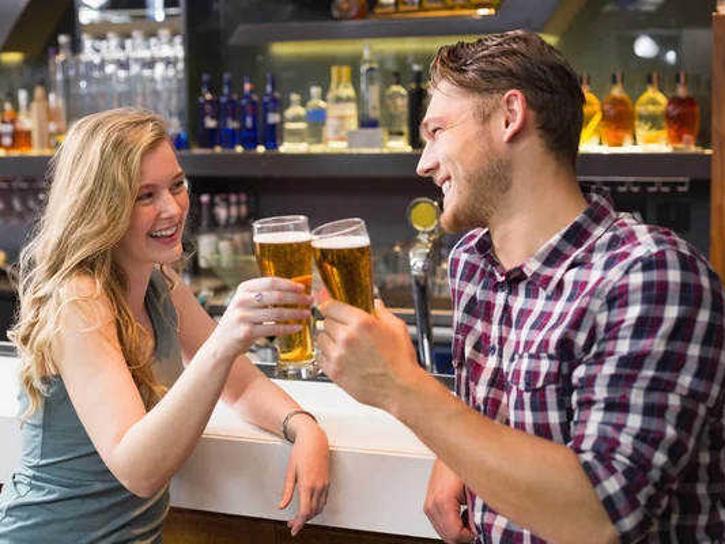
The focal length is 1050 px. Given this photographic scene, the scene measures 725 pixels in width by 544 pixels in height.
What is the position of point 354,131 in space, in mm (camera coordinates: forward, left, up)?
(3885, 30, 522)

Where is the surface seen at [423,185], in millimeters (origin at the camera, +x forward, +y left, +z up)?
(4162, -243, 343)

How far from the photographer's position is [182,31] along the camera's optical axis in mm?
4107

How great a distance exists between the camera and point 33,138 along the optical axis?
444cm

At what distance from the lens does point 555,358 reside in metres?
1.23

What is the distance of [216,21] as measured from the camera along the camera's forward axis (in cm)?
430

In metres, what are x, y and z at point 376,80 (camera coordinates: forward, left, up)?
(4.08, -0.05, 0.74)

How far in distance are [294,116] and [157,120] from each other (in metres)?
2.44

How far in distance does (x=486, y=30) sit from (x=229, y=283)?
140 centimetres

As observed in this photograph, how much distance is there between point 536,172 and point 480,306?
0.65 feet

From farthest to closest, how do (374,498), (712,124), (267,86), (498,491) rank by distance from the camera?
(267,86)
(712,124)
(374,498)
(498,491)

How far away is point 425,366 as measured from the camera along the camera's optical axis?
92.8 inches

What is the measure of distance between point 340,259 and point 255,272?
294cm

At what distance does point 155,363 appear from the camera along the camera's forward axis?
174cm

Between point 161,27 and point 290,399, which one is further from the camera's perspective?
point 161,27

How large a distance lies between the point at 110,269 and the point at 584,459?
88cm

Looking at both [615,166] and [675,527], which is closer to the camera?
[675,527]

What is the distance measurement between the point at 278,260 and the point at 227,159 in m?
2.79

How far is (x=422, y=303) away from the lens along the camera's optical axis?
2.29 meters

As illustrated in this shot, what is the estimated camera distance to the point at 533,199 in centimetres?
137

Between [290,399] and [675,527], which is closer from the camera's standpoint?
[675,527]

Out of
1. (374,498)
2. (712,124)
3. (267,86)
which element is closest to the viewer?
(374,498)

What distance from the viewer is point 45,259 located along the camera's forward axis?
5.46 feet
